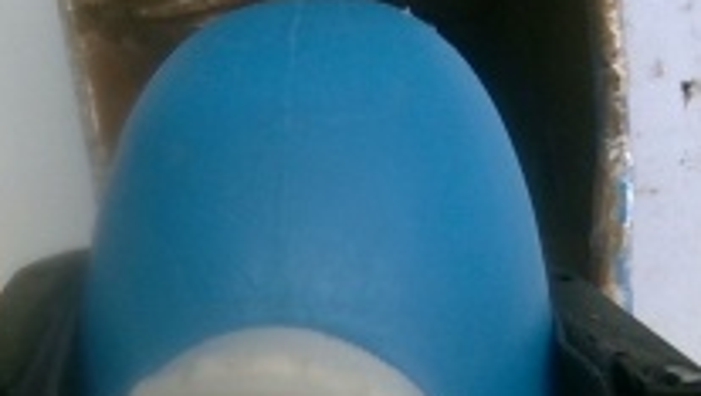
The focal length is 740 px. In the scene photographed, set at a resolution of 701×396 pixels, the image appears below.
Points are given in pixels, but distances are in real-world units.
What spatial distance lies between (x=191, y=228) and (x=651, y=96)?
0.879 ft

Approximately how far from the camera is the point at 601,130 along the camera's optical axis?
146 millimetres

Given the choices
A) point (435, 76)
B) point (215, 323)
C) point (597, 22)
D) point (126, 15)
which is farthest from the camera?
point (126, 15)

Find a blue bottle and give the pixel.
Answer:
[313, 238]

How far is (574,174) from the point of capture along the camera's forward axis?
0.539ft

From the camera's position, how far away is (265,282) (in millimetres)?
73

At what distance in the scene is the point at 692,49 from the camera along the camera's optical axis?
30.6 centimetres

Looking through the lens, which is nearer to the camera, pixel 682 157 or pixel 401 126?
pixel 401 126

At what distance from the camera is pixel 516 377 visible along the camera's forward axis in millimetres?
85

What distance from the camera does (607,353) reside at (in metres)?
0.084

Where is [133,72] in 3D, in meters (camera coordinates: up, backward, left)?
(0.030, -0.169, 0.051)

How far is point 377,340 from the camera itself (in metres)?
0.073

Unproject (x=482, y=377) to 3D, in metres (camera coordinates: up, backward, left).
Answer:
(-0.019, -0.080, -0.014)

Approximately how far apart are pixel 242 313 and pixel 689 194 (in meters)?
0.277

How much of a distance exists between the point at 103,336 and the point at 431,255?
0.037 meters

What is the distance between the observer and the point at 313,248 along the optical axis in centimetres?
7.5

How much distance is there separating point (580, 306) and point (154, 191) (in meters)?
0.054

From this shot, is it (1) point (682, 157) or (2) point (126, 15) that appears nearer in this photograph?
(2) point (126, 15)
